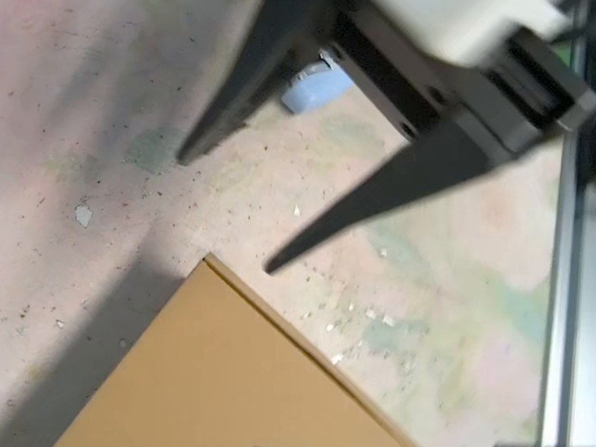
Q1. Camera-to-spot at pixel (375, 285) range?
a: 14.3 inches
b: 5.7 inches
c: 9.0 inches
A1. a

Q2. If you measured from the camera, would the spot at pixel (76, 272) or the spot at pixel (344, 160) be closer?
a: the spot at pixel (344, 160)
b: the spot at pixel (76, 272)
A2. b

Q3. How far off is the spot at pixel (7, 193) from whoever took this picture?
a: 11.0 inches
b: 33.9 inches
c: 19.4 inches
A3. a

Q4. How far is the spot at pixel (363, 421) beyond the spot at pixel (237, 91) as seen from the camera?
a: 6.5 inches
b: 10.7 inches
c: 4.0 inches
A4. c

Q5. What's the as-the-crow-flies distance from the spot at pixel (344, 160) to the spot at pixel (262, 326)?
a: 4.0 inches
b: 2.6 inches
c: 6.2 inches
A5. c

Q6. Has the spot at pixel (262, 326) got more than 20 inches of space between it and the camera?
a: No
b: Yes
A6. a

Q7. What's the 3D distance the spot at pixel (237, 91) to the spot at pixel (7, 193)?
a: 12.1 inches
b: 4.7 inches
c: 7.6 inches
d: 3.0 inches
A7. c

